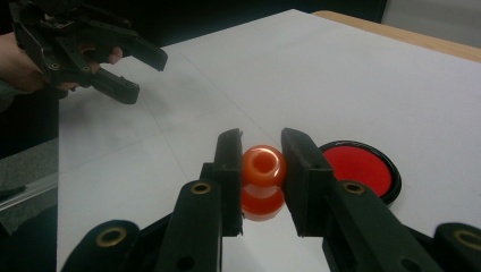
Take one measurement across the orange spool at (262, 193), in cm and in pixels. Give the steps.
Real size: about 2.9 cm
Endpoints: (262, 220), (264, 145)
Size in pixels = sqrt((264 - 262)^2 + (220 - 145)^2) = 75 px
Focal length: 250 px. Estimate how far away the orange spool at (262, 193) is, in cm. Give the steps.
Depth = focal length * real size / size in pixels = 250 * 2.9 / 75 = 9.7 cm
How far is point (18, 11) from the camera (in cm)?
21.3
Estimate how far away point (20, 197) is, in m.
1.064
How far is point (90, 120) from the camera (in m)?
0.305
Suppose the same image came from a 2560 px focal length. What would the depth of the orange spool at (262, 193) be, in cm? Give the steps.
Depth = focal length * real size / size in pixels = 2560 * 2.9 / 75 = 99.0 cm
